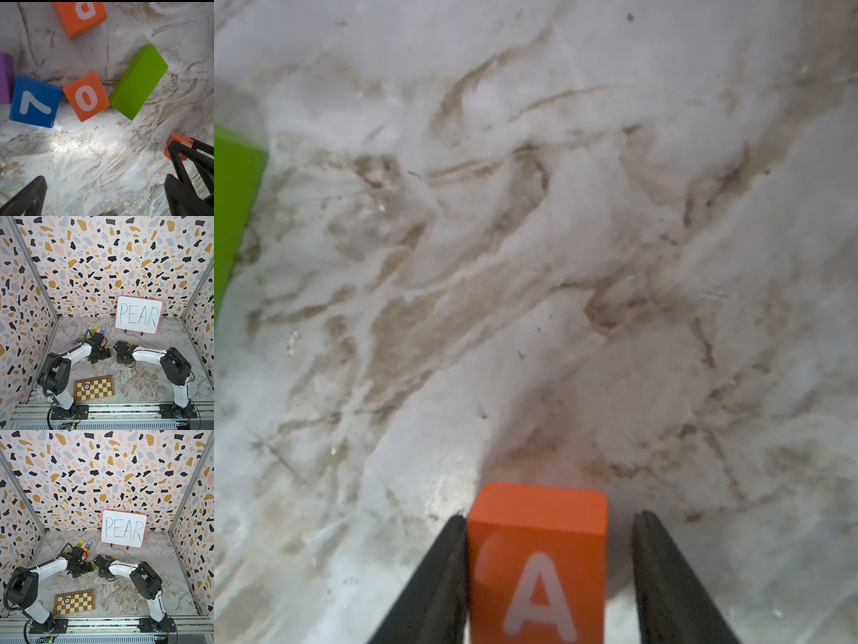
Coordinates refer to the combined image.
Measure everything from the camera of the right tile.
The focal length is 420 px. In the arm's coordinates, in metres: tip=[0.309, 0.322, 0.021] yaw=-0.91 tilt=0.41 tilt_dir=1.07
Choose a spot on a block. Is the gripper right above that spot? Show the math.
Block: pixel (539, 580)
Where the gripper would land: (555, 537)
Offset right in the image ≈ 0.000 m
Offset up in the image ≈ 0.003 m
Image right, in the arm's axes = (cos(yaw), sin(yaw)) = (cos(-0.91), sin(-0.91)) = (0.614, -0.790)
Image up, in the arm's axes = (-sin(yaw), cos(yaw)) = (0.790, 0.614)
Move = offset right · image right + offset up · image up = 0.000 · (0.614, -0.790) + 0.003 · (0.790, 0.614) = (0.002, 0.002) m
Target = tip + move = (0.309, 0.322) + (0.002, 0.002) = (0.311, 0.324) m
Distance to move = √(0.002² + 0.002²) = 0.003 m
Lined up (within 0.02 m)? 0.003 < 0.02, so yes
